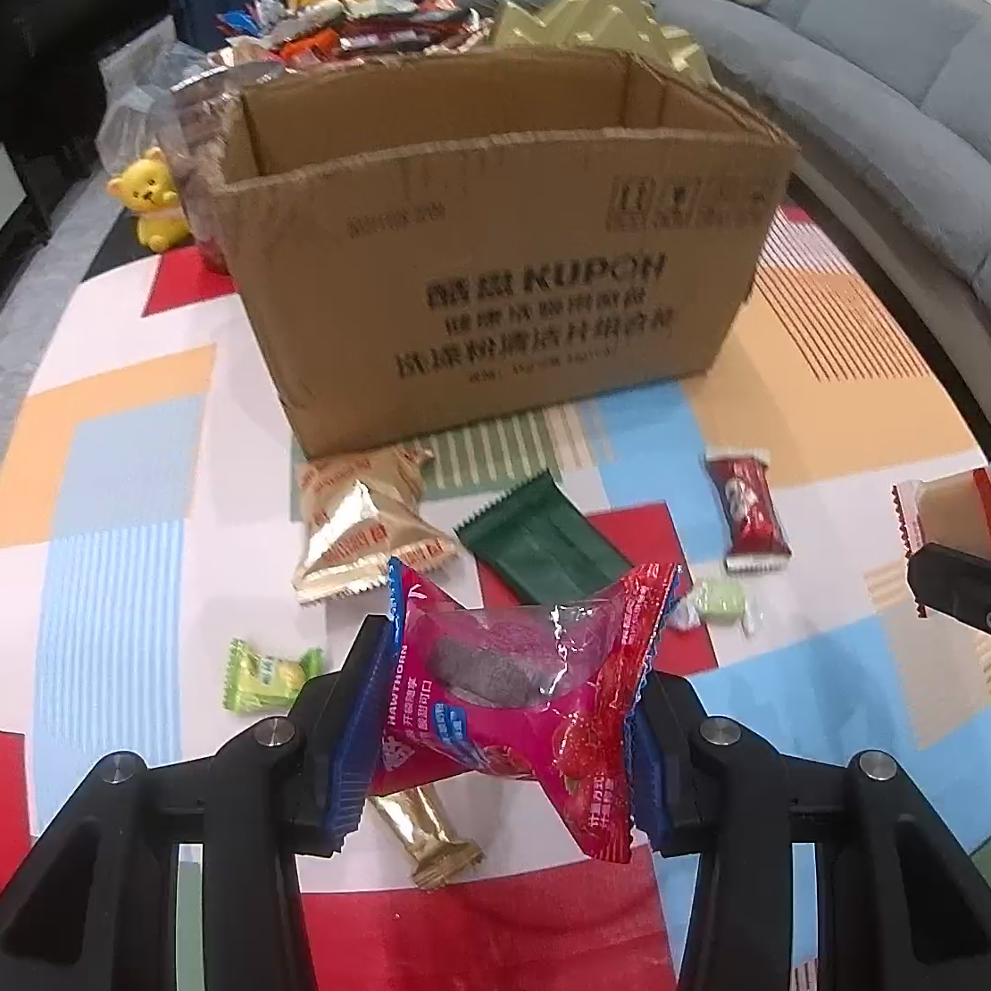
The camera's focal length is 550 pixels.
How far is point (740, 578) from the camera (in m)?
0.243
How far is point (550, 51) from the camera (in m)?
0.235
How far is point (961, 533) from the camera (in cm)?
12.1
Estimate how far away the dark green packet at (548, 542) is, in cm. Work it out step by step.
Physical span ≈ 4.8 cm
Edges: (504, 583), (581, 513)
Span in the image = sqrt((581 - 504)^2 + (583 - 513)^2) = 104 px
Depth = focal length * physical span / span in the image = 550 * 4.8 / 104 = 25.4 cm
